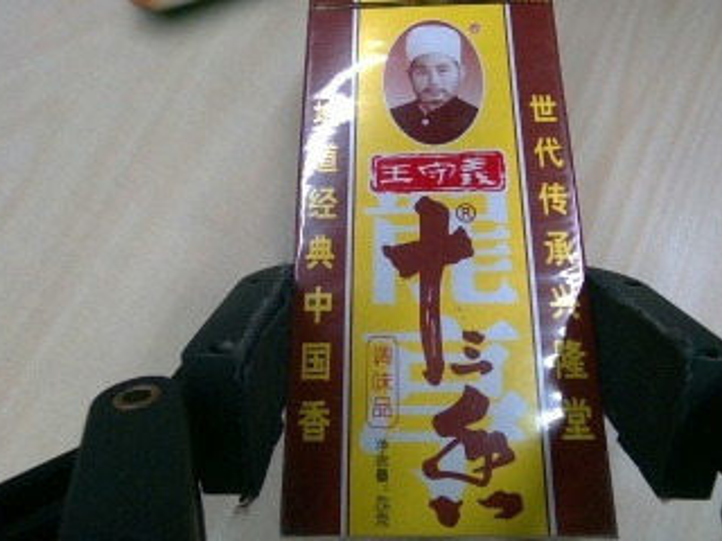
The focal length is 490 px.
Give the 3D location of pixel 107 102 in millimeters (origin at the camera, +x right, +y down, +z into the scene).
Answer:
(-77, -51, 153)

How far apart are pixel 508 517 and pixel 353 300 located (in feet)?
0.139

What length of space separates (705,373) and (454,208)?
4.6 cm

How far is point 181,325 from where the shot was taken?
0.129 m

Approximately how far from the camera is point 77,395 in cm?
12.7

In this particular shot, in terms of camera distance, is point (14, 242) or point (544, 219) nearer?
point (544, 219)

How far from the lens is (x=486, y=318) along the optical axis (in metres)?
0.084

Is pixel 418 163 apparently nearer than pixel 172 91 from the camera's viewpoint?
Yes

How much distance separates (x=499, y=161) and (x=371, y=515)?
66mm

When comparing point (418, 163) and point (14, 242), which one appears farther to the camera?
point (14, 242)

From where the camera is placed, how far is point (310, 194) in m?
0.092

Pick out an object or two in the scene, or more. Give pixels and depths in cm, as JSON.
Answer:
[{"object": "spice box", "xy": [441, 280], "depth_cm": 8.3}]

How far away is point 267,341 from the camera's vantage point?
7.4 cm

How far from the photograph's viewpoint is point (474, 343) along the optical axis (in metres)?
0.080

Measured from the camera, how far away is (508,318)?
8.8 centimetres

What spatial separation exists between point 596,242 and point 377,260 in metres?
0.066

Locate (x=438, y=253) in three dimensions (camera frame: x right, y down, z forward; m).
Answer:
(0.014, -0.003, 0.085)

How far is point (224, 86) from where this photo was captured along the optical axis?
0.149 m
